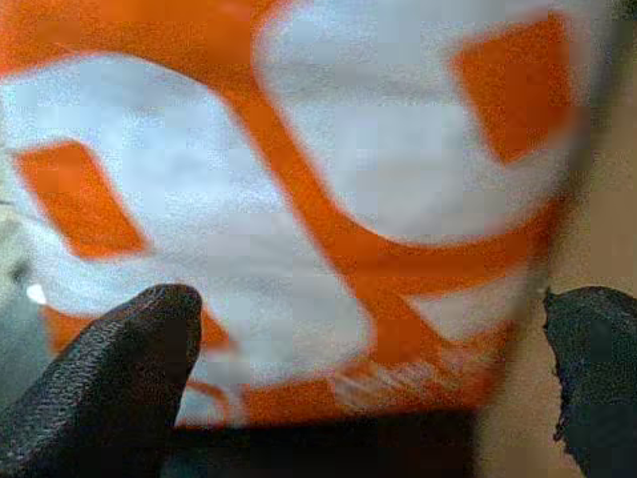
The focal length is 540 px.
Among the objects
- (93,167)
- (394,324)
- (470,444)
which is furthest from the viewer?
(470,444)

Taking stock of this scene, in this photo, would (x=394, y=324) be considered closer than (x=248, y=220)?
No

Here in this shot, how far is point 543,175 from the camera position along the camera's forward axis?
234mm

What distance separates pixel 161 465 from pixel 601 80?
222mm

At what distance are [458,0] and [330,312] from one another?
0.485ft

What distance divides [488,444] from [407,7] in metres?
0.261

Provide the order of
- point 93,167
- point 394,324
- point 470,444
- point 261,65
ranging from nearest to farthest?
point 261,65 → point 93,167 → point 394,324 → point 470,444

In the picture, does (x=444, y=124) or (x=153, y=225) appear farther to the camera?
(x=153, y=225)

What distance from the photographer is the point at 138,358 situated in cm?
7.6

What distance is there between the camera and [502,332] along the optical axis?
0.289 meters

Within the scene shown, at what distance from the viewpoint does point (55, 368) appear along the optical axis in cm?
7.0

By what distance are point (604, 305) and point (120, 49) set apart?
0.640ft

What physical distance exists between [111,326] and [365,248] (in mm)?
174

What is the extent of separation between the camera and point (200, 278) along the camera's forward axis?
0.254 m

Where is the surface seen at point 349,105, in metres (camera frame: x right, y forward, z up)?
(0.012, 0.210, 0.051)

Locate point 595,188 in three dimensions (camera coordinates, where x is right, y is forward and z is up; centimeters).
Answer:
(12.8, 24.6, 2.3)

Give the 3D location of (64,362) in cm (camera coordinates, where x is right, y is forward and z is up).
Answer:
(-3.3, 7.0, -1.6)

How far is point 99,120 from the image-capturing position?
0.747ft

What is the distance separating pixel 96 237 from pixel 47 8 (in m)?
0.097

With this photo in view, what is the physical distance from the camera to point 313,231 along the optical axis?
9.42 inches

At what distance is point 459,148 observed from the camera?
0.218 metres

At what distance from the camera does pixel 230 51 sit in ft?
0.670

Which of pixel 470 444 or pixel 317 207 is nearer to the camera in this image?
pixel 317 207
